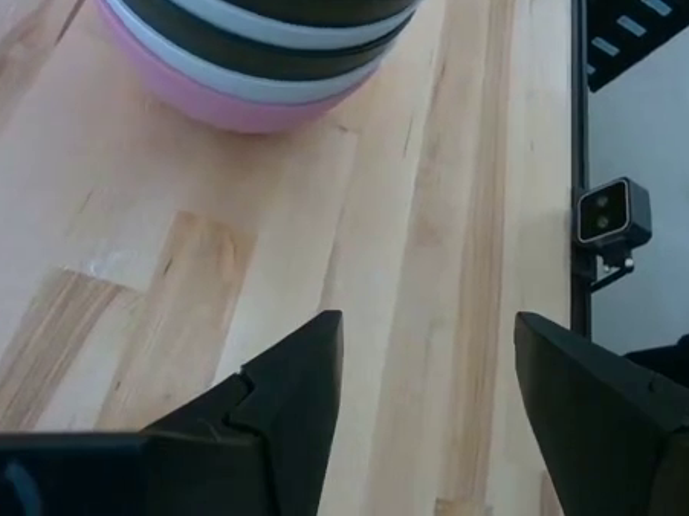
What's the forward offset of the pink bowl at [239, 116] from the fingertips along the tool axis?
Approximately 144 mm.
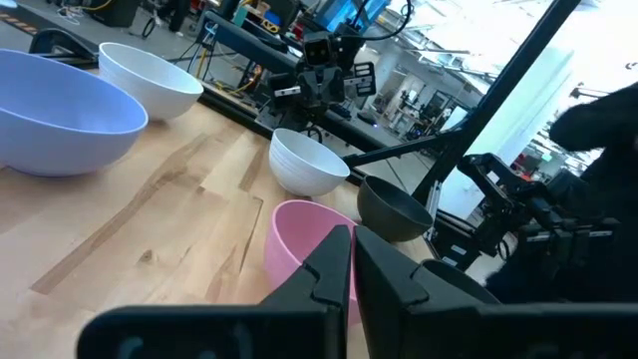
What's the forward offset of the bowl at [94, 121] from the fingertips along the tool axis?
Approximately 232 mm.
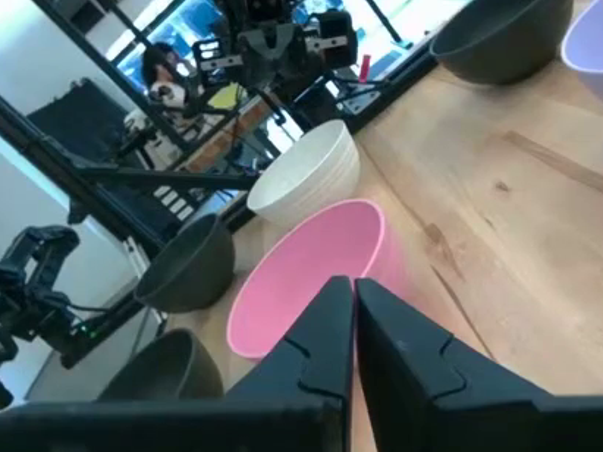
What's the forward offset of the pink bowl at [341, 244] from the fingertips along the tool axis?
Approximately 268 mm.
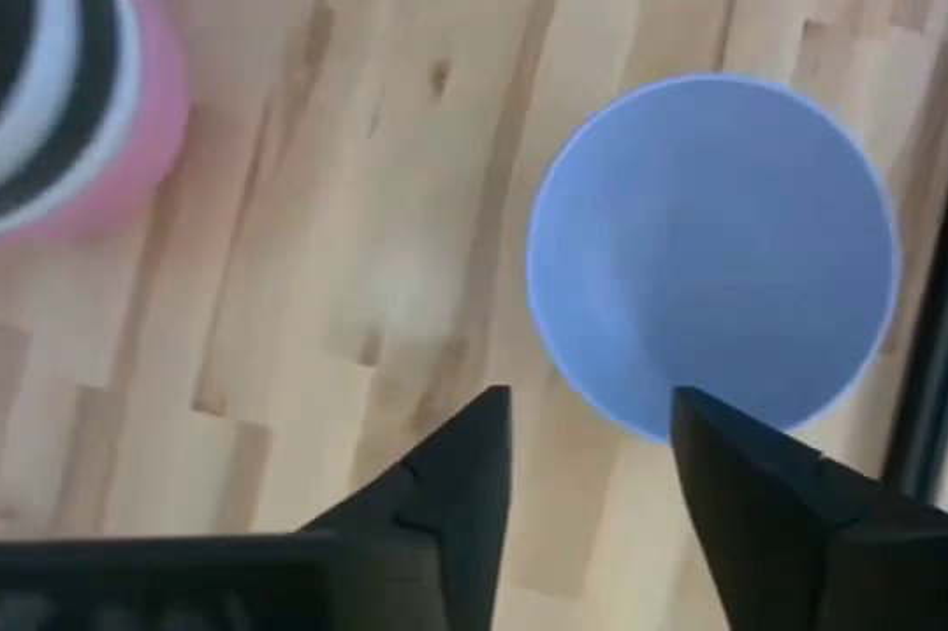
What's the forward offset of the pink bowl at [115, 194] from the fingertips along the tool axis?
Approximately 147 mm.
